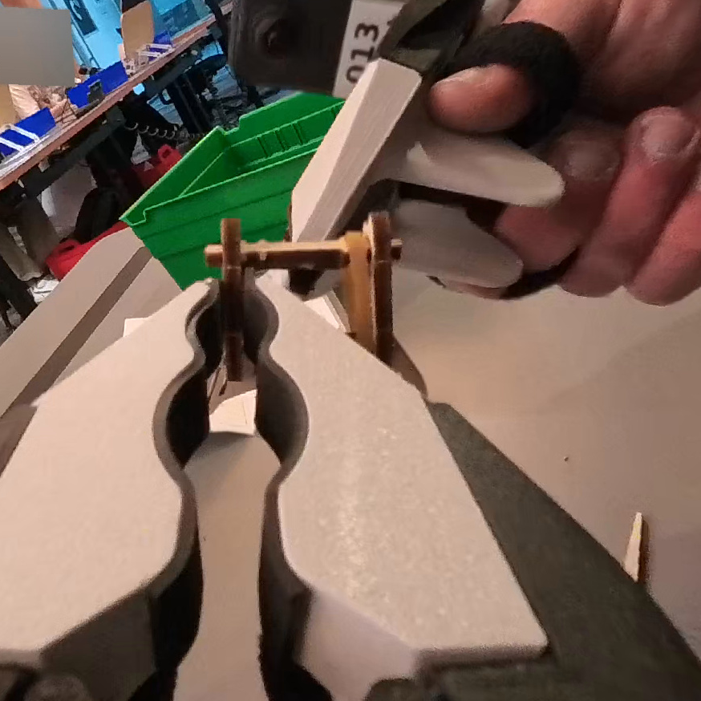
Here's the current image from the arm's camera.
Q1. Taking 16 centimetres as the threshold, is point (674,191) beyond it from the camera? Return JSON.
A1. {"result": true}

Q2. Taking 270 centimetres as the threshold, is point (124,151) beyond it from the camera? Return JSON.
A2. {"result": true}

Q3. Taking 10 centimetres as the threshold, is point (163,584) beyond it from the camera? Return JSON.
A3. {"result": false}

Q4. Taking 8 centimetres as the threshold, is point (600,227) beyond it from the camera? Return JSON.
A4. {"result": true}

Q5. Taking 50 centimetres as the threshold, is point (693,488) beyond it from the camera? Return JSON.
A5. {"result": false}

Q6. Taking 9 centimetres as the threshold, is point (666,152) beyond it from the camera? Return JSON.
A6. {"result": true}

